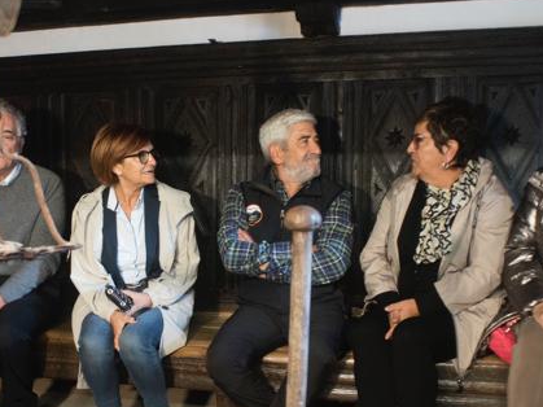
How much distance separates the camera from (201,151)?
15.5 ft

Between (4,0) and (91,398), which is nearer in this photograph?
(4,0)

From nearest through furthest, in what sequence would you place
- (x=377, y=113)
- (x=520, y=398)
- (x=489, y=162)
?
1. (x=520, y=398)
2. (x=489, y=162)
3. (x=377, y=113)

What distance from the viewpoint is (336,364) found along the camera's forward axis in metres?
3.68

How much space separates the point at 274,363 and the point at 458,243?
0.99 m

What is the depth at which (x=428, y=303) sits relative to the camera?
3548mm

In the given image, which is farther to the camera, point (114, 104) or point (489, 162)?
point (114, 104)

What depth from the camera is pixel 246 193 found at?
13.2 feet

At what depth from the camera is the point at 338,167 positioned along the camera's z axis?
4.61 meters

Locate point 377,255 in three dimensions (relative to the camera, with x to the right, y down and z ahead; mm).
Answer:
(503, 257, 3867)

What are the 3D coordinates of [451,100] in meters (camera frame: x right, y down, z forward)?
(0.82, -0.47, 3.82)

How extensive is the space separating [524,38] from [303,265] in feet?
8.37

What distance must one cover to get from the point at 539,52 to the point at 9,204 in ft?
9.39

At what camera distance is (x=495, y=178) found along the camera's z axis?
3.78m

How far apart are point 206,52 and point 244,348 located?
1.84 metres

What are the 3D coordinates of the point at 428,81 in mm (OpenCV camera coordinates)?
(832, -648, 4464)

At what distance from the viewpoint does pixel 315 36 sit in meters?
4.54

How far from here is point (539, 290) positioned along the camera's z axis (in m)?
3.41

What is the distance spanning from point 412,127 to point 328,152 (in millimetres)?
475

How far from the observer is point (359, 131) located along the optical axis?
4547 mm

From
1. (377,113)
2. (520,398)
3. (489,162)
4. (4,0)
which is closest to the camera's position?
(4,0)

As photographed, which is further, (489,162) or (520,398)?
(489,162)

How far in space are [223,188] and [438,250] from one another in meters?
1.48
